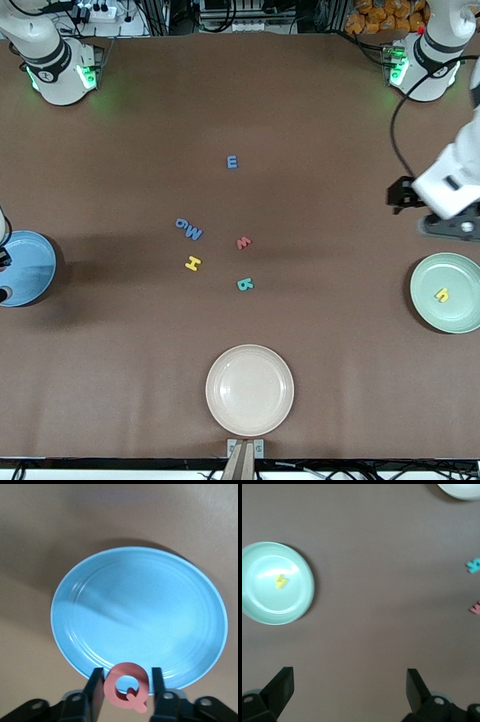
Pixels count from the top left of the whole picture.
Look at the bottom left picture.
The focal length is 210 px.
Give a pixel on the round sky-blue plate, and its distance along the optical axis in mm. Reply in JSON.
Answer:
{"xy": [139, 615], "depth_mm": 251}

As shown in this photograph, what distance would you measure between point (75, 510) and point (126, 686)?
8.72 inches

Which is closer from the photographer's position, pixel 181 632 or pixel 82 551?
pixel 82 551

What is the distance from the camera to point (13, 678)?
0.348 meters

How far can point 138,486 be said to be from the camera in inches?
7.55

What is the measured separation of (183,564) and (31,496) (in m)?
0.162

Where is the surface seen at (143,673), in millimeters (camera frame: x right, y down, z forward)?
(17, 51, 153)

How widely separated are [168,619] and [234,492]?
144 mm

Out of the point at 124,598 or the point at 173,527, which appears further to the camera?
the point at 124,598

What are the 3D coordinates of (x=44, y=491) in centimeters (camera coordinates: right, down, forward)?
(-7.1, -10.7, 21.0)

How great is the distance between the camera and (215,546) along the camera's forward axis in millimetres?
202

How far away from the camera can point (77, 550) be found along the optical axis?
0.231 m

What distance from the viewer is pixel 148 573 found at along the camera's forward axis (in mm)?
223

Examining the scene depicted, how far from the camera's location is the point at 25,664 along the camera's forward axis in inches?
12.94

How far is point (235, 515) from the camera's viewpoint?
186 mm

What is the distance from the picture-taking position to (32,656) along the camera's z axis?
0.319 m

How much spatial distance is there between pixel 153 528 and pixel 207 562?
2.59 inches

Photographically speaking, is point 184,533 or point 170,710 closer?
point 170,710
